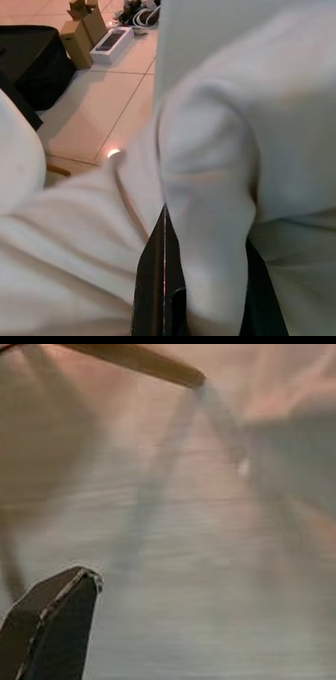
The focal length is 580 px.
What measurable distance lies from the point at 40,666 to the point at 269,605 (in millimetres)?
560

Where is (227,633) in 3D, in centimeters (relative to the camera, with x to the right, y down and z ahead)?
(6.5, 13.4, 63.3)

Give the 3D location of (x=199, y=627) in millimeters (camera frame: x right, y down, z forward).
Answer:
(36, 129, 646)

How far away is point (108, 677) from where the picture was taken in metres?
0.680

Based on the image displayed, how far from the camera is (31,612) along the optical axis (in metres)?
0.090

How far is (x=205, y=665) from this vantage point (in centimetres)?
63.8

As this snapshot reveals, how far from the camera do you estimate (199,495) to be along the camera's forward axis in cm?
66.4

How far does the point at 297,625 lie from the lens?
1.993 ft

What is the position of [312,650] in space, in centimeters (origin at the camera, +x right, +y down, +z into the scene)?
(15.3, 14.7, 59.9)

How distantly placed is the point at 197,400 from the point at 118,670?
326 mm

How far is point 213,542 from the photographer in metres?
0.652

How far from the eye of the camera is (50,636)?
8.5cm

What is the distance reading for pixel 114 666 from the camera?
0.679 meters

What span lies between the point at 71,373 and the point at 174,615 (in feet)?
1.090

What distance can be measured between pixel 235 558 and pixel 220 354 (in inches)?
9.32

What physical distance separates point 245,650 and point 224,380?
30.5 centimetres

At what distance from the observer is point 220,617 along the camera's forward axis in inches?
25.15
